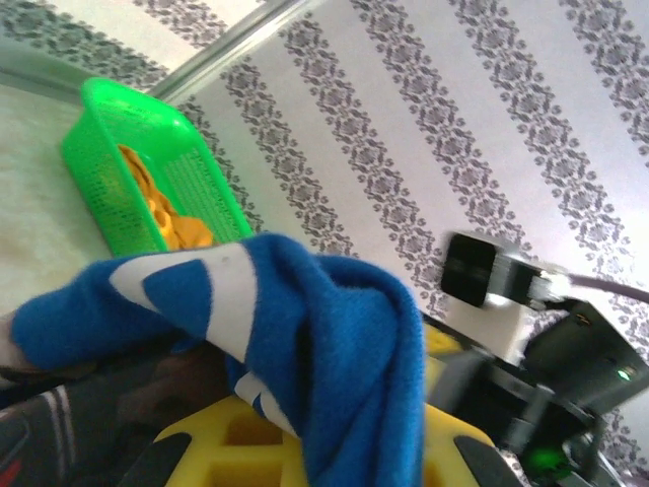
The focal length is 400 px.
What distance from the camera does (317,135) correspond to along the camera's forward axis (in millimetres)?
725

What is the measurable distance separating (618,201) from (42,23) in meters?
0.865

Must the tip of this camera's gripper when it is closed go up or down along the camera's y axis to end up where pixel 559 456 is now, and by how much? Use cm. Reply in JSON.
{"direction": "down", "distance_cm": 11.6}

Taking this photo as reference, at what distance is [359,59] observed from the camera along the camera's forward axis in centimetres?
69.1

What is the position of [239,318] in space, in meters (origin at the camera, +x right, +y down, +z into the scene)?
(-0.012, 0.011, 0.063)

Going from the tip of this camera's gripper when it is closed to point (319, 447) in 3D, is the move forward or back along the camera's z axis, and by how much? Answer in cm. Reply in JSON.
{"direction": "back", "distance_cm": 3.7}

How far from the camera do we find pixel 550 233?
66.0 centimetres

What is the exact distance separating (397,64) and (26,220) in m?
0.589

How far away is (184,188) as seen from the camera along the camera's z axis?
2.330 feet

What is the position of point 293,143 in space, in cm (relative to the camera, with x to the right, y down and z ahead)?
(-4.5, -19.1, 73.8)

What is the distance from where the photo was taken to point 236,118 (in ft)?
2.478

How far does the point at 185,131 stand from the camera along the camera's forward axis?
68.9 centimetres

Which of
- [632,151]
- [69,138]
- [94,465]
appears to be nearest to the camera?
[94,465]

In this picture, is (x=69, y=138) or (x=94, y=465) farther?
(x=69, y=138)

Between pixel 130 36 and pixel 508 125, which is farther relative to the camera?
pixel 508 125

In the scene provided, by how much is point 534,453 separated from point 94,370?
0.319m

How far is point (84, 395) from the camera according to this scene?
77 millimetres

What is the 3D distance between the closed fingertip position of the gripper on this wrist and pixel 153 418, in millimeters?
37

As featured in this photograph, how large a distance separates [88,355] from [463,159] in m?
0.682

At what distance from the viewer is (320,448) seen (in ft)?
0.186

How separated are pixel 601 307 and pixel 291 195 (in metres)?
0.567

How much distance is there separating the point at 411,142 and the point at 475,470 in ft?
2.246

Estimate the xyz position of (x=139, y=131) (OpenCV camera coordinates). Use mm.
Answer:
(-286, -185, 637)

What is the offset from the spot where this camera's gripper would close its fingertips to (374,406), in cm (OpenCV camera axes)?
(0.7, -1.1, -3.6)

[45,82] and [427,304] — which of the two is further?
[427,304]

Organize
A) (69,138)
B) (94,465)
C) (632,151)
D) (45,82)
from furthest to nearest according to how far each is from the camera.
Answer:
(632,151)
(45,82)
(69,138)
(94,465)

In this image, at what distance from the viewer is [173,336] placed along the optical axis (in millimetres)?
87
